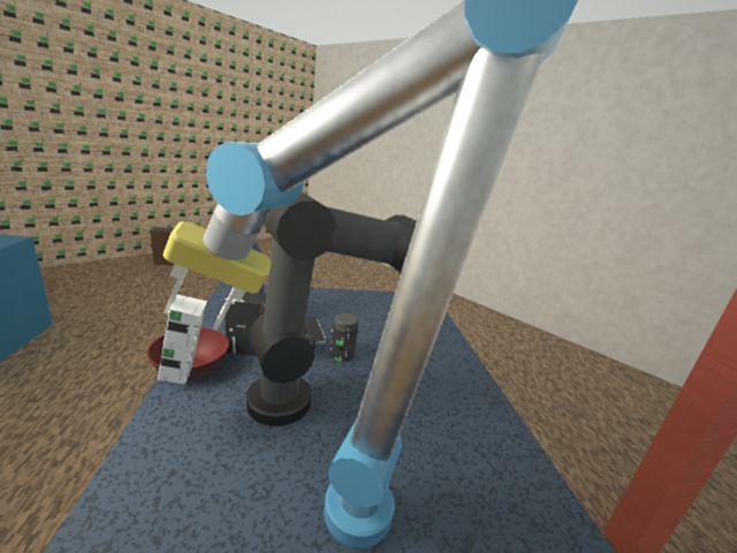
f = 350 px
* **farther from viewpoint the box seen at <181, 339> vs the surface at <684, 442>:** the surface at <684, 442>
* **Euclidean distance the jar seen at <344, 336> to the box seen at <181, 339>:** 43.4 cm
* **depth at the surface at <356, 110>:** 36.4 cm
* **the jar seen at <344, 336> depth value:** 93.8 cm
